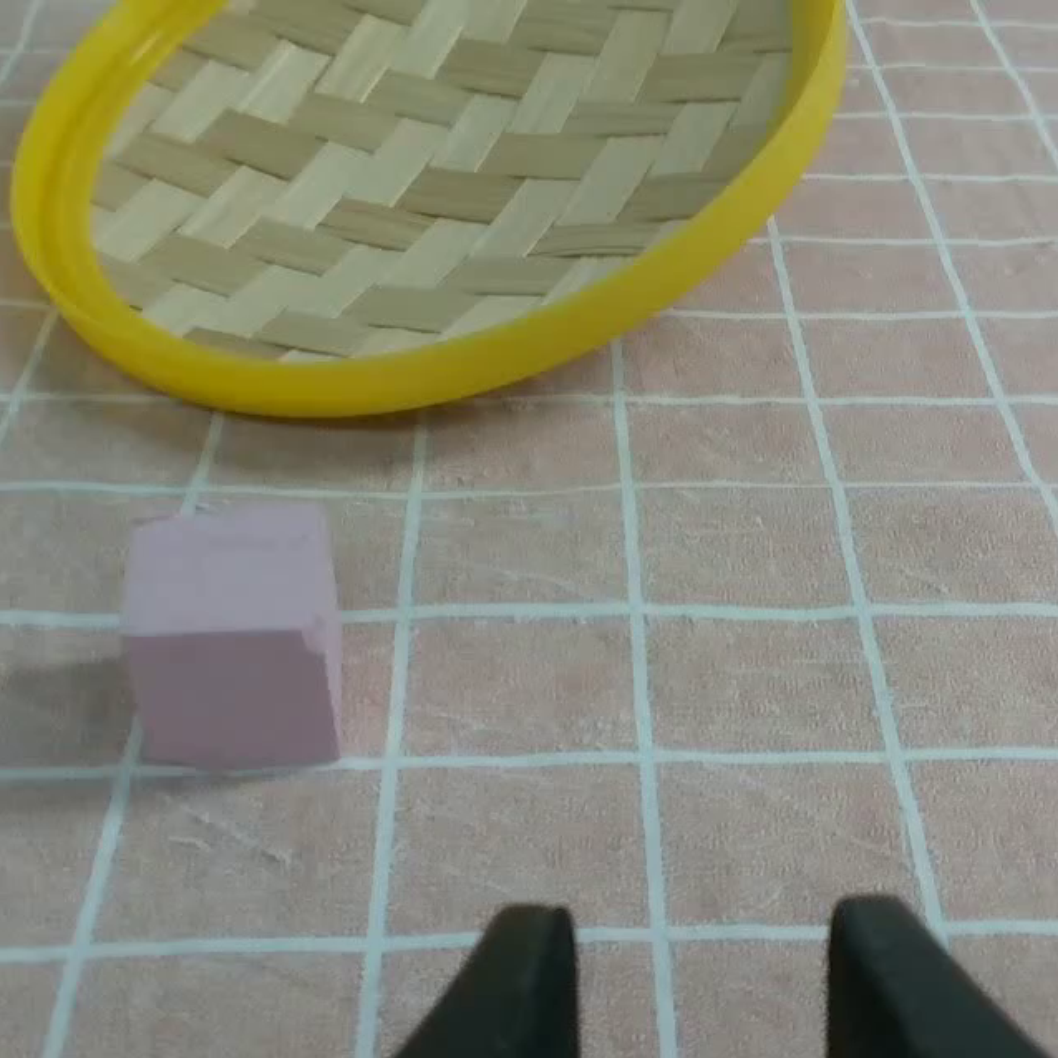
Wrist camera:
**Question:** Is the woven basket lid located at (397, 163) nearer to the camera than the pink cube, or the other way round?
**Answer:** pink cube

**Question:** How far should the jaws open to grab the pink cube? In centimetres, please. Just the number.
**Answer:** 3.5

**Question:** Please estimate how far the pink cube located at (228, 611) lies from the woven basket lid located at (397, 163). In centimetres, please. Just the number.
**Answer:** 19.7

